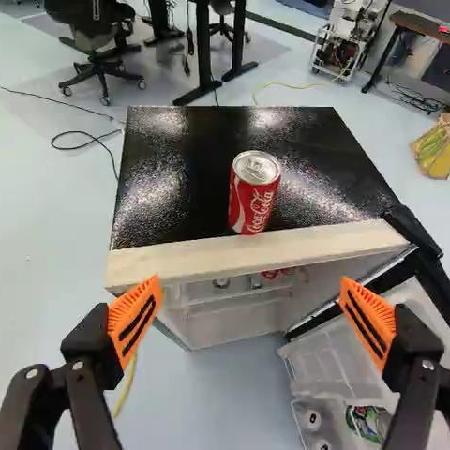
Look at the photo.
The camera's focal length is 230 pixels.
How wide do my fingers need to spread to hold the red can @ column 255, row 175?
0.054 meters
